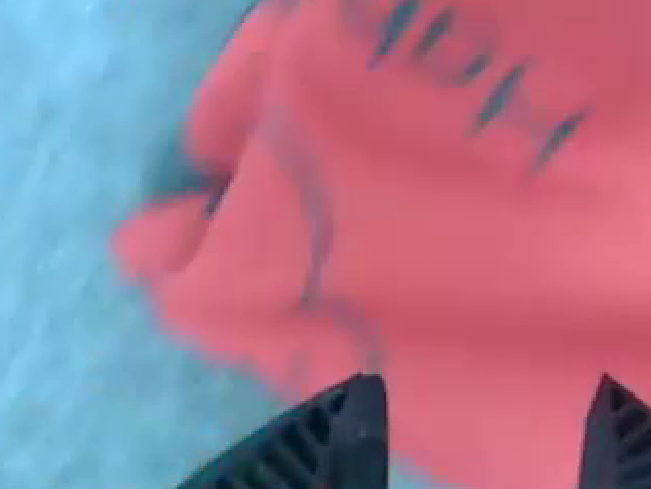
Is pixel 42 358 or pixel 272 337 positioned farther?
pixel 42 358

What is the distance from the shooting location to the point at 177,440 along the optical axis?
0.22 metres

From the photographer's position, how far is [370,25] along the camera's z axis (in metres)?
0.18

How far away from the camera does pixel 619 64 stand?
0.17 meters

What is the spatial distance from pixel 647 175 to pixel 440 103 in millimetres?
44

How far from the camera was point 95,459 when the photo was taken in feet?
0.73

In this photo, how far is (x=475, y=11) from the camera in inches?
6.88

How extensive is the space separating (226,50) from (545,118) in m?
0.07

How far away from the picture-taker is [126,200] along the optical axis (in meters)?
0.21

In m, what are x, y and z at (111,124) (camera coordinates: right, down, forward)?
(-0.045, -0.026, 0.206)

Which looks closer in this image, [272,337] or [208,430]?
[272,337]

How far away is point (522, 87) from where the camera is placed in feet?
0.58

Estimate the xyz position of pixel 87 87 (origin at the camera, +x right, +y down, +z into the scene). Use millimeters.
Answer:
(-50, -33, 205)

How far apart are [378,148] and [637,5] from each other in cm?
5.7

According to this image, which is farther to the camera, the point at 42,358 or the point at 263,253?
the point at 42,358

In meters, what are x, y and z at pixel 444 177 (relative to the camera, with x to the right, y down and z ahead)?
(0.024, -0.013, 0.183)

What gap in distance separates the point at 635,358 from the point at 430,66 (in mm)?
74

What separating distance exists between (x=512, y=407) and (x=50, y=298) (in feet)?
0.34

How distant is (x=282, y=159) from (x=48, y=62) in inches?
2.24

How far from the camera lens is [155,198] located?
0.21 m

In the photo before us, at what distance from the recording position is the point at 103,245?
0.21m
